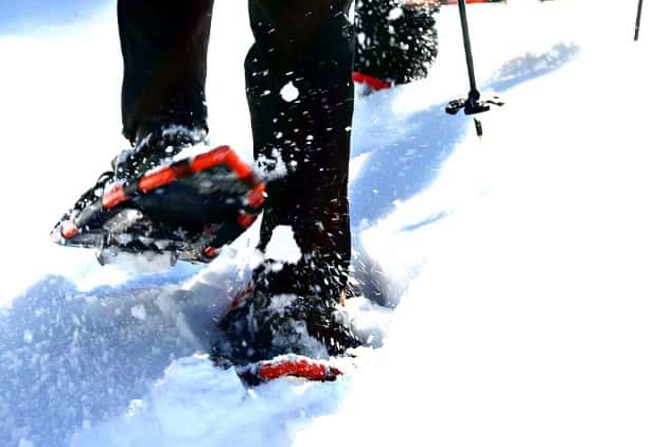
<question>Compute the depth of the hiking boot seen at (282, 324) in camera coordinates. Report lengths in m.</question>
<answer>1.78 m</answer>
